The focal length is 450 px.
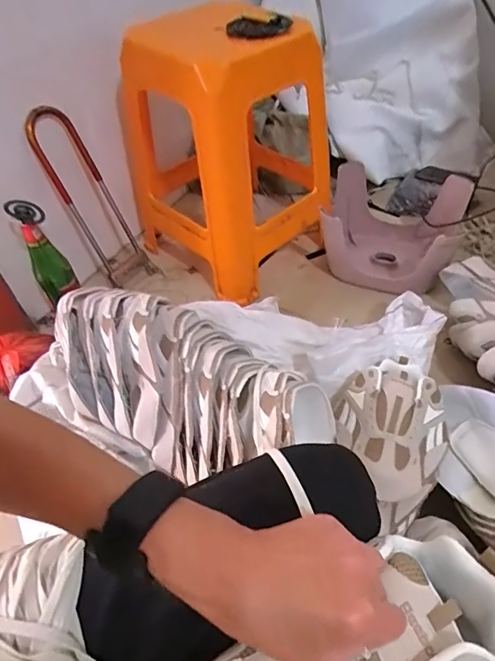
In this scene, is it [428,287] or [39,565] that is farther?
[428,287]

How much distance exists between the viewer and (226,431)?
1.895ft

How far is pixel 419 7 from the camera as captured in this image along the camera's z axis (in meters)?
1.235

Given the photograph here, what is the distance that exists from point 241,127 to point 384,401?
543mm

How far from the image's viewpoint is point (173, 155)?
1.098m

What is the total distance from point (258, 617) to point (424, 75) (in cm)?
145.8

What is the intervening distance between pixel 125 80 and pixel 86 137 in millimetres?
270

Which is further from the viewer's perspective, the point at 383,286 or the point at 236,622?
the point at 383,286

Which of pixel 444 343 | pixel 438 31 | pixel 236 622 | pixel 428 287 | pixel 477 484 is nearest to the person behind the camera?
pixel 236 622

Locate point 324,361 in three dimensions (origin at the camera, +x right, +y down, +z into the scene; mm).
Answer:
(127, 52, 734)

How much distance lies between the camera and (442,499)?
64.4 centimetres

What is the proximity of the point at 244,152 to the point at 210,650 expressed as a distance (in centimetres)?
79.1

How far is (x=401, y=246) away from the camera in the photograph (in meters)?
1.074

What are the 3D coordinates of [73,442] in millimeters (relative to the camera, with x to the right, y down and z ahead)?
(-92, 60, 244)

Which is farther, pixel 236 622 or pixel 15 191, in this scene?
pixel 15 191

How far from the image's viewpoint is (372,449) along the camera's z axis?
0.607m

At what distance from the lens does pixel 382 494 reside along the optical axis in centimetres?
55.2

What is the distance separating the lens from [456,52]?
1.238 meters

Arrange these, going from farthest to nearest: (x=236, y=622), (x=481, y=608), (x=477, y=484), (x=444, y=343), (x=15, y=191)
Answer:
(x=444, y=343) > (x=15, y=191) > (x=477, y=484) > (x=481, y=608) > (x=236, y=622)

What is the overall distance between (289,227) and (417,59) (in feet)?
2.302

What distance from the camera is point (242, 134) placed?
862 mm

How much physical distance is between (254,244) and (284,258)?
0.175m

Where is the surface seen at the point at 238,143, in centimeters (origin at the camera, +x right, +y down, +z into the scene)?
(-1.5, -33.3, 85.4)
